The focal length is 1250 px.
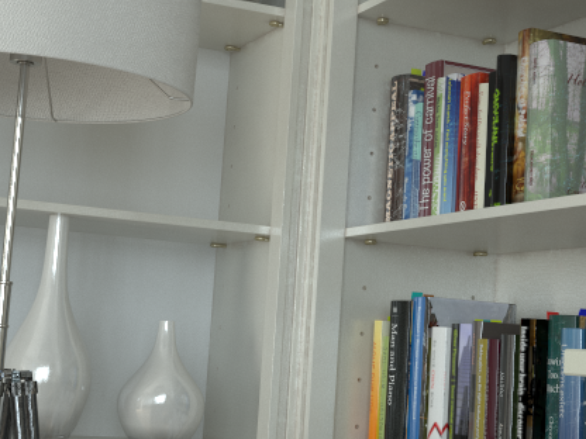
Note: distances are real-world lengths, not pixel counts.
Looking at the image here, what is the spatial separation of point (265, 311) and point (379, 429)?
0.95ft

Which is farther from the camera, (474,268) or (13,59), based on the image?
(474,268)

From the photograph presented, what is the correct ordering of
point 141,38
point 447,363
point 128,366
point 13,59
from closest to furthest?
point 141,38
point 13,59
point 447,363
point 128,366

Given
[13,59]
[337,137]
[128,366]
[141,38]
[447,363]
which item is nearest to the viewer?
[141,38]

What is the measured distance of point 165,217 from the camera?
2.18 m

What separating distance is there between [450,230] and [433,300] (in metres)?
0.15

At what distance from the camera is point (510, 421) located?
1.83 m

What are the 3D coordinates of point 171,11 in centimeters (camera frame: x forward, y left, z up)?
(147, 14, 25)

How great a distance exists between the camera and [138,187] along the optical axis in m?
2.51

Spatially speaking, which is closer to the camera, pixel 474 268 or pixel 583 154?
pixel 583 154

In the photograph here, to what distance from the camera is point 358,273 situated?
88.3 inches

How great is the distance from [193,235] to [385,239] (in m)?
0.38

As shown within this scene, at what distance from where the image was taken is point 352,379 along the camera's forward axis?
7.29ft

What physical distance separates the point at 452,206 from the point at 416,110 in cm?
23

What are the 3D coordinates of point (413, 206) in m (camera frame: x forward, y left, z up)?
(2.17, -0.21, 0.02)

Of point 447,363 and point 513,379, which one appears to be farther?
point 447,363

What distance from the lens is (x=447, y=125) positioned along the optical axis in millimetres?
2082

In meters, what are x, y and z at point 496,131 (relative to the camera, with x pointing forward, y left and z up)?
(1.92, -0.31, 0.14)

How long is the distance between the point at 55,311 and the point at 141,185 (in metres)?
0.47

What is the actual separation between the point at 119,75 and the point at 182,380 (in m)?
0.63

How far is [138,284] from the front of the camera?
250 cm

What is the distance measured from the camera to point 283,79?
2277 millimetres

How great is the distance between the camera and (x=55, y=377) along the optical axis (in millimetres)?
2059
